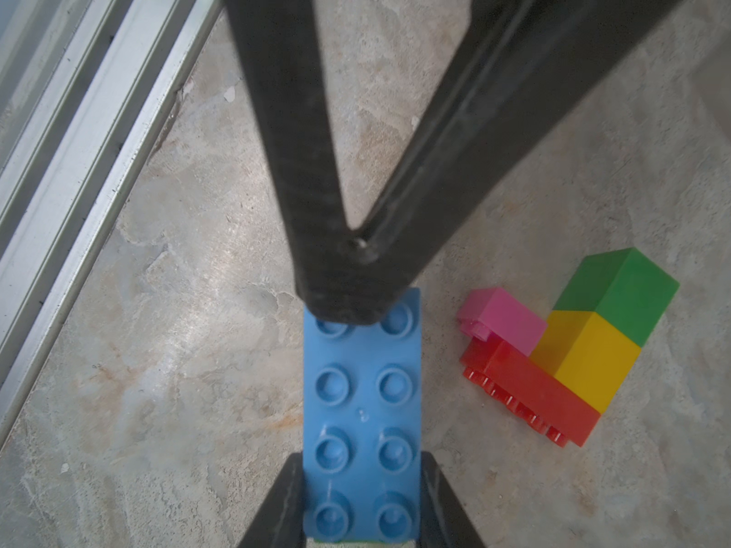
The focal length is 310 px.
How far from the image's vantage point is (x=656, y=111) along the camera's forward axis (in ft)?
0.720

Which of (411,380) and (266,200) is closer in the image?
(411,380)

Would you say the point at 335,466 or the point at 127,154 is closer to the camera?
the point at 335,466

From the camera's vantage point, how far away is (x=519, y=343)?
16.1cm

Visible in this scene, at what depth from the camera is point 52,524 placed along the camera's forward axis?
0.521 ft

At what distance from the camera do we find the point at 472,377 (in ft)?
0.579

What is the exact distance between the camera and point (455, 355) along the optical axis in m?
0.189

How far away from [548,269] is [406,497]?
0.169 metres

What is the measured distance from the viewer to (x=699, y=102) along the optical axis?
22.4 cm

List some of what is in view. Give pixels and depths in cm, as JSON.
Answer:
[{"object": "long blue plastic brick", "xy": [362, 403], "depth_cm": 8.5}]

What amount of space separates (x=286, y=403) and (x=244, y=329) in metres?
0.048

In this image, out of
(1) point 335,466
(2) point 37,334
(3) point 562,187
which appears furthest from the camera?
(3) point 562,187

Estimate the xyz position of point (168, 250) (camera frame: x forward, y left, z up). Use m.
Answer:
(0.177, 0.115, 0.012)

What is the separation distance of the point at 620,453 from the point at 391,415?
0.670 ft

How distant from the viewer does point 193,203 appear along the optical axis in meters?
0.181

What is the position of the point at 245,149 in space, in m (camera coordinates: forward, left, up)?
(0.187, 0.073, 0.070)

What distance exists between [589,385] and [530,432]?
0.050 metres

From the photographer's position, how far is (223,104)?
0.188m
